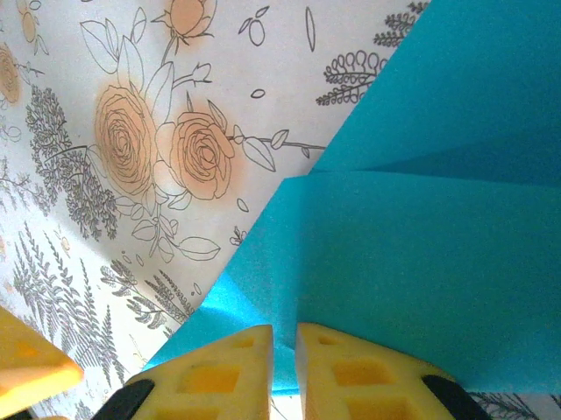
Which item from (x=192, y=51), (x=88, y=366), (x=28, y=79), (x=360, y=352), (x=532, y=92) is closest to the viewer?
(x=532, y=92)

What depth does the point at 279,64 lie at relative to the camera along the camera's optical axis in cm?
7.7

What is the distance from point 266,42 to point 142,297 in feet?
0.374

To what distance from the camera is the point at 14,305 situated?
0.919 ft

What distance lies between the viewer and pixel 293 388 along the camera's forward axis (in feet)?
0.327

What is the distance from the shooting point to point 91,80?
127mm

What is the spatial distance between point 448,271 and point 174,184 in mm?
84

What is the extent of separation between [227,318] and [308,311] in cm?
3.0

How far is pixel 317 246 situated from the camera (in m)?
0.080

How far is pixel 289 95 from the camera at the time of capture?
3.06 inches

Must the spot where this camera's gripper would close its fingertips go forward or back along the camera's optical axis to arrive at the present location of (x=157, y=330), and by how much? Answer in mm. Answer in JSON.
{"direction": "forward", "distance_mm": 49}

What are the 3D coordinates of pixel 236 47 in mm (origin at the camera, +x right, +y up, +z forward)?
(-11, 40, 84)

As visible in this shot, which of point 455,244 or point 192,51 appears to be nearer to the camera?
point 455,244

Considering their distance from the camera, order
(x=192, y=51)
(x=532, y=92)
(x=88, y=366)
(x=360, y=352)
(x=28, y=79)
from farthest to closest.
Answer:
(x=88, y=366) → (x=28, y=79) → (x=192, y=51) → (x=360, y=352) → (x=532, y=92)

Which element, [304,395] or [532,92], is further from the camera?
[304,395]

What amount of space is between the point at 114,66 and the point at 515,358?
13.6 centimetres

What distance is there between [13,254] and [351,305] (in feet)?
0.882

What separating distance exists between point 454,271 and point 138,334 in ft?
0.462

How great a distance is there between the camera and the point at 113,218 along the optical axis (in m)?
0.142

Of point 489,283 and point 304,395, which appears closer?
point 489,283

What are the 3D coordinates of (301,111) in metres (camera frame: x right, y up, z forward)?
(0.004, 0.022, 0.077)

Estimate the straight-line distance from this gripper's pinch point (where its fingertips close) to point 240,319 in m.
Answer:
0.016

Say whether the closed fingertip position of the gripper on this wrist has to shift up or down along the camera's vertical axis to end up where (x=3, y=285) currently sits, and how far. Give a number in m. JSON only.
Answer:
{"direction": "down", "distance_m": 0.029}

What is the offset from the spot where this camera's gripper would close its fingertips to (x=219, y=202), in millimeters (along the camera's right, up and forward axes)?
(-20, 38, 7)

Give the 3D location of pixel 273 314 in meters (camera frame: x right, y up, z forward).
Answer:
(-0.003, -0.029, 0.094)

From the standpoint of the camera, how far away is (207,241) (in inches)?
4.26

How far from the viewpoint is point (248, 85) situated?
0.084 m
